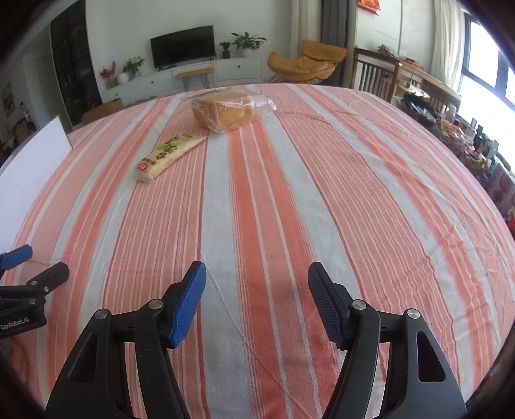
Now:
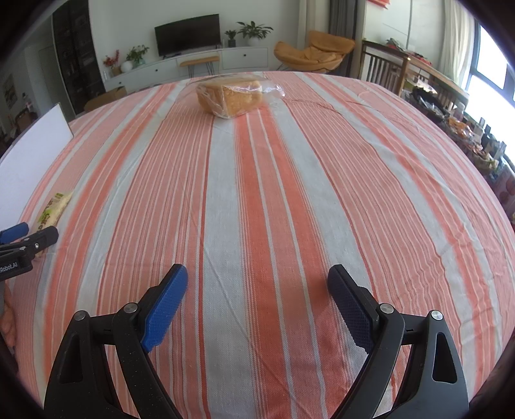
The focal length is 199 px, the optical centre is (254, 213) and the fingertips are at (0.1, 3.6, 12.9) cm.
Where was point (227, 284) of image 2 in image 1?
[223, 288]
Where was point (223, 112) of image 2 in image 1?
[217, 127]
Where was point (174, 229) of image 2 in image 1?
[173, 238]
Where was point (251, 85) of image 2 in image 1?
[243, 100]
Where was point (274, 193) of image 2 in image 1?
[266, 203]
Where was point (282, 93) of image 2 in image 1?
[274, 106]
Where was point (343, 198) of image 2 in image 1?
[331, 206]
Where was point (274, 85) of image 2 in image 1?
[266, 99]
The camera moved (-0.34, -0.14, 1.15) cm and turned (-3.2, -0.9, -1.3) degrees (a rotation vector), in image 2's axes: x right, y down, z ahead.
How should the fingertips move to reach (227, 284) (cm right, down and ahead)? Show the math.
Same point in image 1: (223, 288)
Lens distortion: too large to triangulate
Estimated depth: about 11.4 cm
Right of the camera: about -1.7 cm
Down from the camera: about 4.3 cm
From the fingertips = (right, down, depth) - fingertips = (-1.7, 4.3, 11.4) - (0.1, 3.6, 12.9) = (-1.8, 0.7, -1.5) cm
If I closed now, would that point be between the fingertips? yes
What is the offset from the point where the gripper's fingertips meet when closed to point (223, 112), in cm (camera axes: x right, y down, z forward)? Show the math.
Same point in image 1: (217, 127)
Lens distortion: too large to triangulate
Estimated depth: about 22.3 cm
Right of the camera: about -3.9 cm
Down from the camera: about -12.5 cm
From the fingertips = (right, down, depth) - fingertips = (-3.9, -12.5, 22.3) - (0.1, 3.6, 12.9) = (-4.0, -16.1, 9.4) cm
If I closed now, would that point be between the fingertips? no
